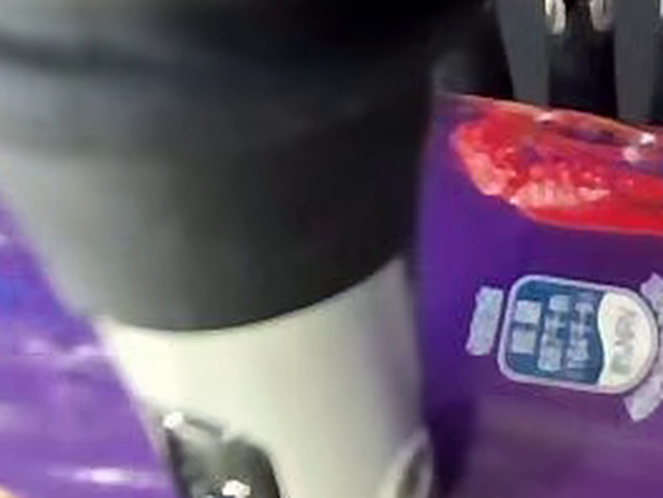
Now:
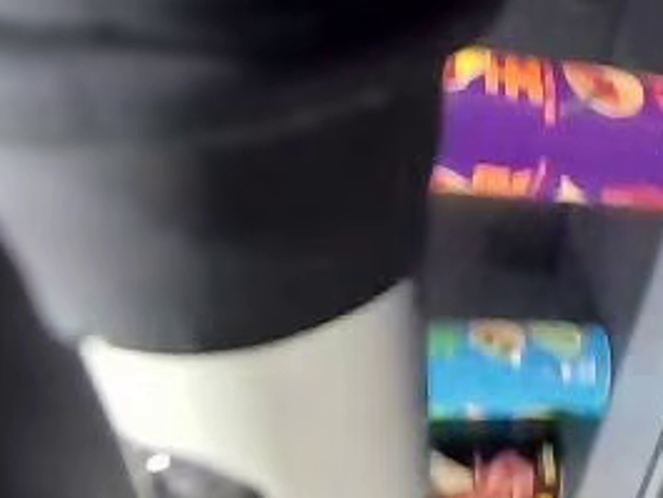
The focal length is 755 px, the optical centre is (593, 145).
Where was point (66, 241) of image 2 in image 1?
on the gripper
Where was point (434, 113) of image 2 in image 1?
on the gripper
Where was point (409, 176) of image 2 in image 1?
on the gripper
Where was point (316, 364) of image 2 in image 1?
on the gripper
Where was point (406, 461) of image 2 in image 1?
on the gripper
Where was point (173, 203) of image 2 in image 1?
on the gripper
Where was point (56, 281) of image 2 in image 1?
on the gripper
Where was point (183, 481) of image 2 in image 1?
on the gripper
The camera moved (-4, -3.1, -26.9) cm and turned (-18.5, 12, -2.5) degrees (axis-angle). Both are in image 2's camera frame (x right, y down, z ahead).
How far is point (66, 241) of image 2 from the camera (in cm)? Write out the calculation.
In image 1: it moves with the camera, so can't triangulate
Estimated depth ≈ 6.6 cm
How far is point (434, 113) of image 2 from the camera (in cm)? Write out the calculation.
In image 1: it moves with the camera, so can't triangulate
Estimated depth ≈ 7.4 cm
